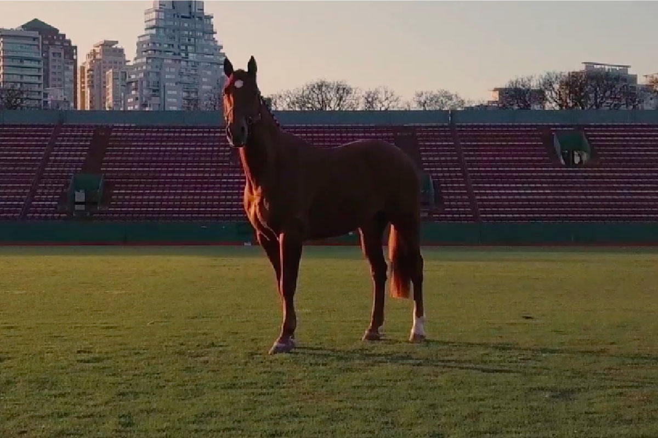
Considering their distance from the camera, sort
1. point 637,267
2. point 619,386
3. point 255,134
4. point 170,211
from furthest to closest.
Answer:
point 170,211 > point 637,267 > point 255,134 > point 619,386

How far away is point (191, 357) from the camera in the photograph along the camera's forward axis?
30.3 ft

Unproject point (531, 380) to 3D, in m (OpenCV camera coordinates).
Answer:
(1.71, 1.37, 8.02)

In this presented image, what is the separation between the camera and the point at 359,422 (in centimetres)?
651

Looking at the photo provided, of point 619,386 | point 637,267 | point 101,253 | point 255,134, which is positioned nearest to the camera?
point 619,386

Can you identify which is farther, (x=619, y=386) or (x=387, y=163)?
(x=387, y=163)

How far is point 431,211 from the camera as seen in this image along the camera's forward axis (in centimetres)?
4656

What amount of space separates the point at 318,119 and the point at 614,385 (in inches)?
1907

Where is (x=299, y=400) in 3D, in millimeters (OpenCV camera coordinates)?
(-222, 1375, 7180)

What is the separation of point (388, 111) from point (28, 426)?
5036 centimetres

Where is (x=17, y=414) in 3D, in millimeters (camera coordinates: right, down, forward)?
(-2221, 1394, 6750)

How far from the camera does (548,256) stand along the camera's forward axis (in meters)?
31.1

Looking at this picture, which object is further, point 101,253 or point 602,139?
point 602,139

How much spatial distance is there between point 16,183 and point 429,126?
23.2 metres

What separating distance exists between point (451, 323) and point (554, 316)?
5.83 ft

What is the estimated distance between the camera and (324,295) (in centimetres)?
1611

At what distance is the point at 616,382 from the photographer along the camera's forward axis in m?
7.91

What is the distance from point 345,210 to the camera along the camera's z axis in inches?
406

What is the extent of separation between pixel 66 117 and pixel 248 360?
4978cm

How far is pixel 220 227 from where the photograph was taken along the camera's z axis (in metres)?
42.5

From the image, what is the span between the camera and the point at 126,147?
2089 inches

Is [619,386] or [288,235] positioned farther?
[288,235]

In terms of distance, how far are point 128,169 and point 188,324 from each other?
39.9m
